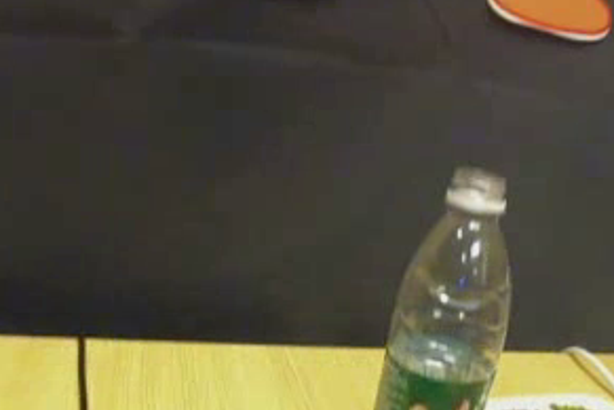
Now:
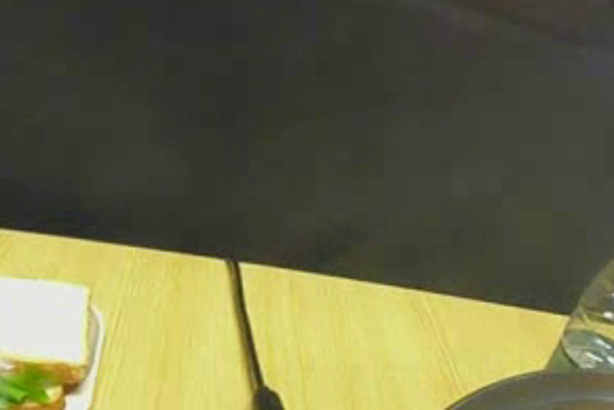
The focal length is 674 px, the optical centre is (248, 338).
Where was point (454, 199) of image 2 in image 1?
[309, 246]
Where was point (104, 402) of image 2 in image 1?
out of view
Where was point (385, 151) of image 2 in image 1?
[225, 206]
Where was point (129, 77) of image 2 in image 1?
out of view
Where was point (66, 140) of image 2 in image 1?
out of view
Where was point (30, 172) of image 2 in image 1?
out of view
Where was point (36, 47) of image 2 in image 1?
out of view
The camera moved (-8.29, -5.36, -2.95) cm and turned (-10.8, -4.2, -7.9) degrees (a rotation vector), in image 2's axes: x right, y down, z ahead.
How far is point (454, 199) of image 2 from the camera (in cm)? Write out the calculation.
Match in image 1: (309, 246)
Lens distortion: too large to triangulate
Depth ≈ 67.8 cm
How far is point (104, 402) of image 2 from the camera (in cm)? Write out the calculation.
Match in image 1: out of view, so can't triangulate
Depth ≈ 43.6 cm
